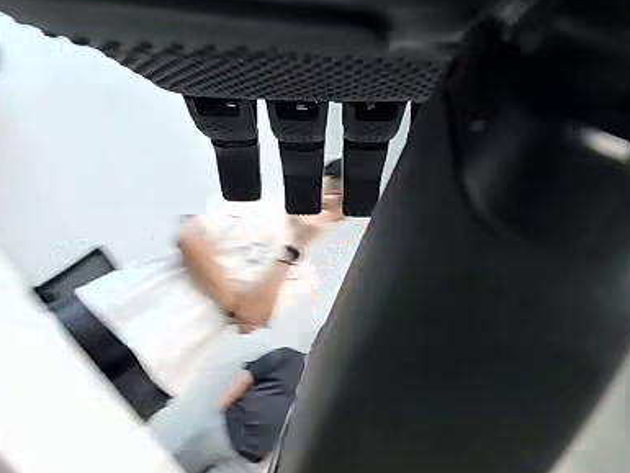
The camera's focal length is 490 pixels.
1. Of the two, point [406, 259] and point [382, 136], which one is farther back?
point [382, 136]
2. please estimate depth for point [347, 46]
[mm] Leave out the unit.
56
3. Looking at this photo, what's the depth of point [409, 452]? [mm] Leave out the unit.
63
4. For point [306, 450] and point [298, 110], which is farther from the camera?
point [298, 110]
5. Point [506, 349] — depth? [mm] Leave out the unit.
54
